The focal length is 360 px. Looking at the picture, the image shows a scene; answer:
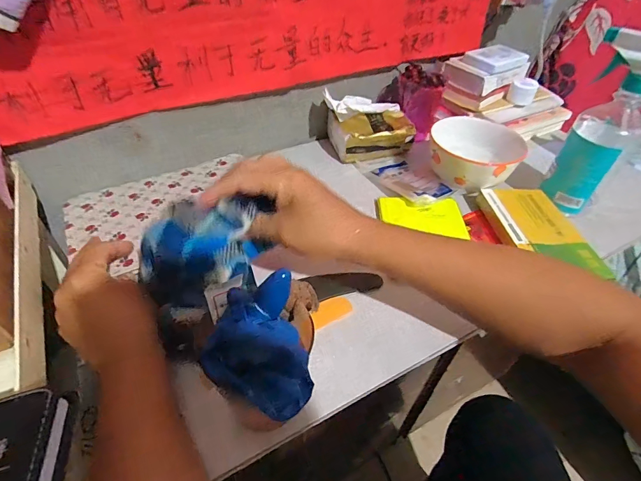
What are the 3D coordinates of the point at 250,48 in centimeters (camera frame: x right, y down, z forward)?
(-9.0, -24.9, 47.1)

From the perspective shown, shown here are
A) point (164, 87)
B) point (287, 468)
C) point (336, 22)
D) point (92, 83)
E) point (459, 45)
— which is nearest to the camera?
point (92, 83)

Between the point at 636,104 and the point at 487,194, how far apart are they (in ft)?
0.588

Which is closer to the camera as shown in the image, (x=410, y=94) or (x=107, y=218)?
(x=107, y=218)

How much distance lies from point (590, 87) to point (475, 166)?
1.598 feet

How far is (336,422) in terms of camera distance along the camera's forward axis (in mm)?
879

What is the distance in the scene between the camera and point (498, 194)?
492mm

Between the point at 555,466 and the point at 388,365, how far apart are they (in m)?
0.336

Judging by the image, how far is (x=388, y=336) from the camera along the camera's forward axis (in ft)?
1.193

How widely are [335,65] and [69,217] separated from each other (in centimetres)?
41.7

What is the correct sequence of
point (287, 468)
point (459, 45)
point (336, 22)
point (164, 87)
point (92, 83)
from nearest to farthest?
point (92, 83) < point (164, 87) < point (336, 22) < point (459, 45) < point (287, 468)

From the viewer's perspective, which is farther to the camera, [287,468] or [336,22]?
[287,468]

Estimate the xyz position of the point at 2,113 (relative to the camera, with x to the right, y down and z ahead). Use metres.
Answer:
(-0.330, -0.132, 0.378)

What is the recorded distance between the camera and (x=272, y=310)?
0.242 m

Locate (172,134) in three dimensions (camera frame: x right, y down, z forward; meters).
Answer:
(-0.207, -0.148, 0.510)

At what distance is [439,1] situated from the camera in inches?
23.05

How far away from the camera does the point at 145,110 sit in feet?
1.502

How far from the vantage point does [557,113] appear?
0.676m

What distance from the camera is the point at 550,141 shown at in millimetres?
640

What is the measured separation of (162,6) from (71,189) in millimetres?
256

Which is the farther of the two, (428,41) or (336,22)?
(428,41)

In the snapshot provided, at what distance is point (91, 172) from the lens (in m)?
0.480

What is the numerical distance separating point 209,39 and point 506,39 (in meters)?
0.675
